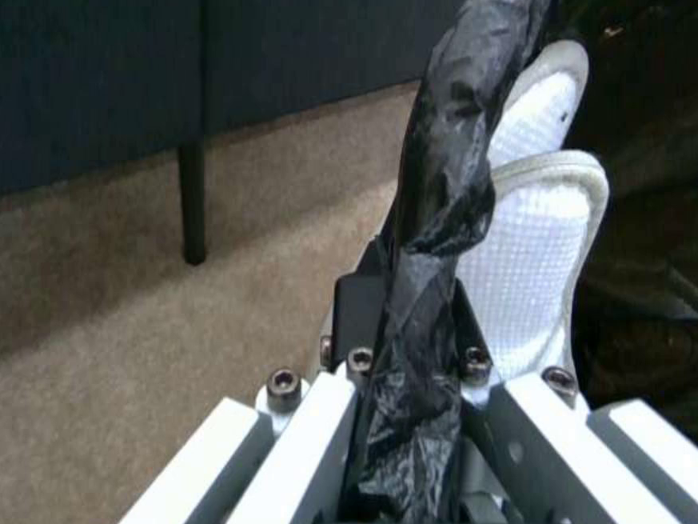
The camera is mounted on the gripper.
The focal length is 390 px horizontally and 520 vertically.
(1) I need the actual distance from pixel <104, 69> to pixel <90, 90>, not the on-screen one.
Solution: about 14 mm
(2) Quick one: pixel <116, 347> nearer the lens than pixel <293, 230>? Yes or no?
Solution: yes
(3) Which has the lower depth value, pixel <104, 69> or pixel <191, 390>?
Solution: pixel <104, 69>
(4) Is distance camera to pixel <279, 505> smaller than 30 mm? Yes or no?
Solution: no
